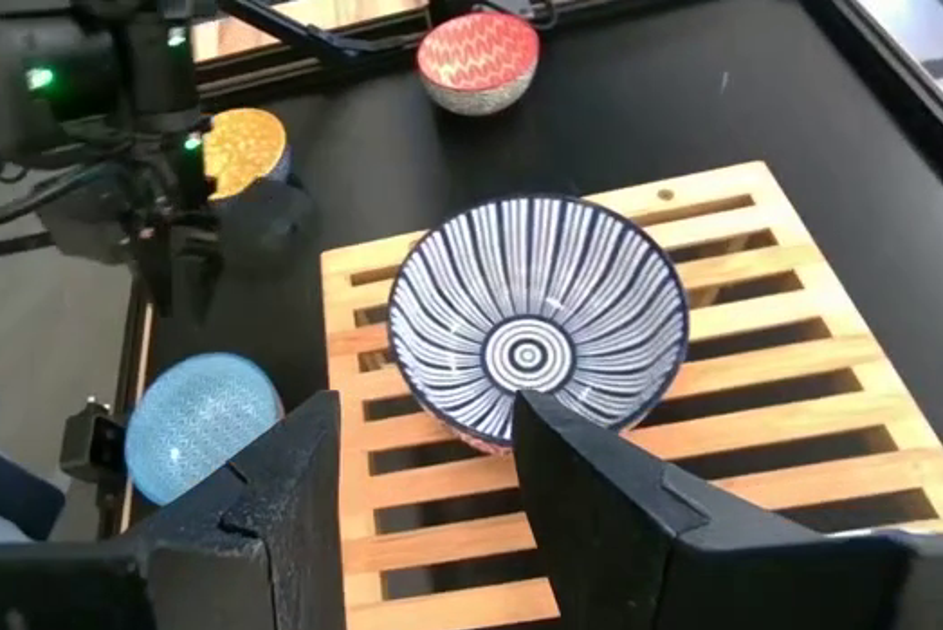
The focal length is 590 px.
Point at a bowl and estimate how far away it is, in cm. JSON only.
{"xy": [538, 305], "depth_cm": 27.5}
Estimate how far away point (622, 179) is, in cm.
52.9
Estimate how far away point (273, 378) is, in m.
0.493
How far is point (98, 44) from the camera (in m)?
0.286
